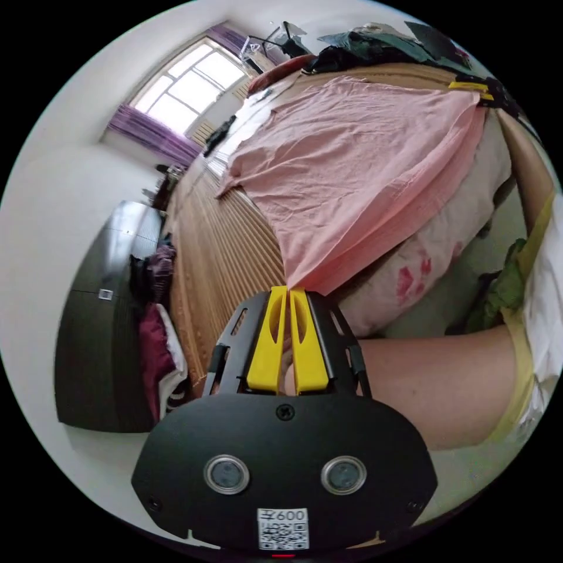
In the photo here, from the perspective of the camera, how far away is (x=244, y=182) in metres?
0.507

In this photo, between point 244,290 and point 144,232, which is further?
point 144,232

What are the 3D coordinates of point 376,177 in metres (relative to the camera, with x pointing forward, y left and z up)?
(0.243, -0.173, 0.208)

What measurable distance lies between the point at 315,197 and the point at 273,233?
12.6 centimetres

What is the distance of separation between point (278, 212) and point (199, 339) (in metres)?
0.464

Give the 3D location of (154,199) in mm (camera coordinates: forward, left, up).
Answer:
(2042, 2201, 1497)

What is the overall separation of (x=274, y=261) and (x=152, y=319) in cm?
63.8

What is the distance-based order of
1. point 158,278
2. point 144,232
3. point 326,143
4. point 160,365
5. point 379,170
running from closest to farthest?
point 379,170
point 326,143
point 160,365
point 158,278
point 144,232

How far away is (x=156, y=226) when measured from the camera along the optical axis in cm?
174.0

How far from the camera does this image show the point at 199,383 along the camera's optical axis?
0.459 meters

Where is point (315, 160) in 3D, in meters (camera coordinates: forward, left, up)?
(0.346, -0.077, 0.322)

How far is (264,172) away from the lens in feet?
1.440

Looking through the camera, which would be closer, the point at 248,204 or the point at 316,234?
the point at 316,234

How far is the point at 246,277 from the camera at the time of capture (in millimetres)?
409

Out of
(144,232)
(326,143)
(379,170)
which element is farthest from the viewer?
(144,232)

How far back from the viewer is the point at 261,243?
399 millimetres

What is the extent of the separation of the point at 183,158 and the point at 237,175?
4.724 meters

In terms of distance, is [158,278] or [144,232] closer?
[158,278]

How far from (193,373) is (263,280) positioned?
0.435m

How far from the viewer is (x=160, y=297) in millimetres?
834

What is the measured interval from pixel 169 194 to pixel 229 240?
106.11 inches

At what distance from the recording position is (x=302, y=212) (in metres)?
0.338

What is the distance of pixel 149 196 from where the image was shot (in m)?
2.059
